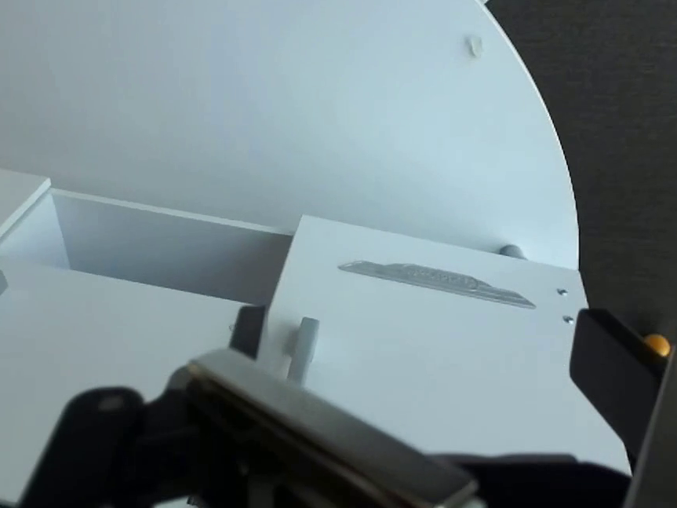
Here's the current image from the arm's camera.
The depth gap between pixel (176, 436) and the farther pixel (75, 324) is 313 millimetres.
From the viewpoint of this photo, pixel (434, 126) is 514 millimetres away.
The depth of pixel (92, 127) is 569 millimetres.
